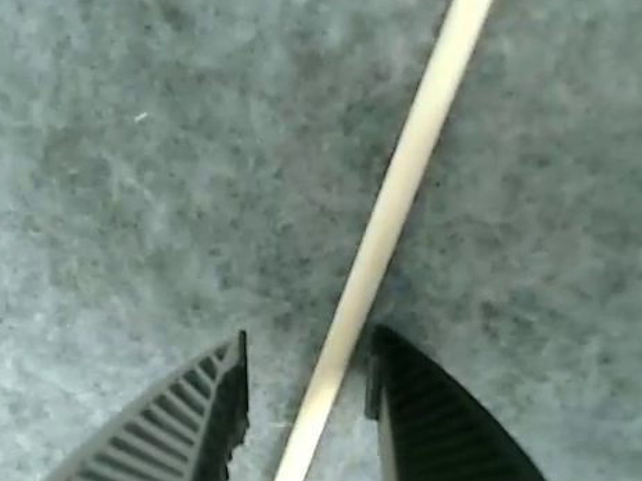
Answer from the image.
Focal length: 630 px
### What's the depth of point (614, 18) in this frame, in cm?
10.7 centimeters

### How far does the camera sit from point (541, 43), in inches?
4.4 inches

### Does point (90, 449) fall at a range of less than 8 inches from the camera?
Yes

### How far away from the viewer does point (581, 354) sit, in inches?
5.0 inches

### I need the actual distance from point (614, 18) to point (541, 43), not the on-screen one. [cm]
1.2 centimeters

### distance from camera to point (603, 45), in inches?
4.3 inches

